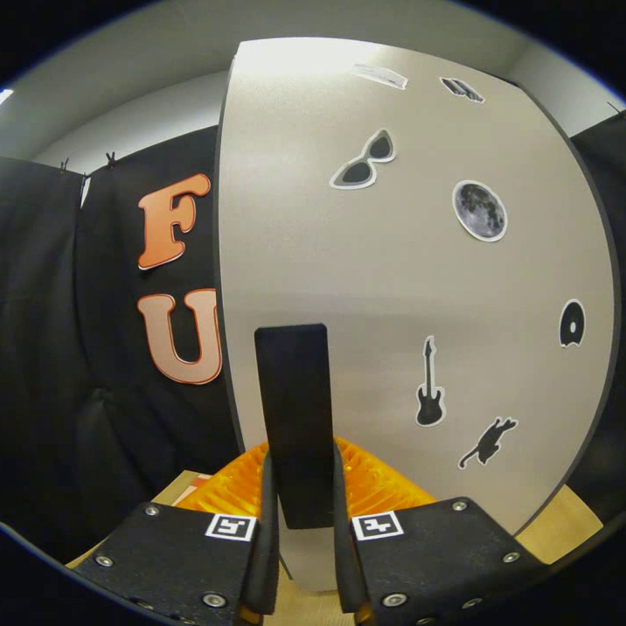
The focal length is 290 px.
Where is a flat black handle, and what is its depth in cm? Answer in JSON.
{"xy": [293, 407], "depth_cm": 11.8}
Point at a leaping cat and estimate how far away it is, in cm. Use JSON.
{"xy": [488, 441], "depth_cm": 14.8}
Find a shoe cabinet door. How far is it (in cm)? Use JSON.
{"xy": [365, 286], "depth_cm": 14.5}
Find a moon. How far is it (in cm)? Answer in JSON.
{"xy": [480, 210], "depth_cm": 13.8}
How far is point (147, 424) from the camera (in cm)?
74.3
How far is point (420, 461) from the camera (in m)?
0.15
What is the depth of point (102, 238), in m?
0.73
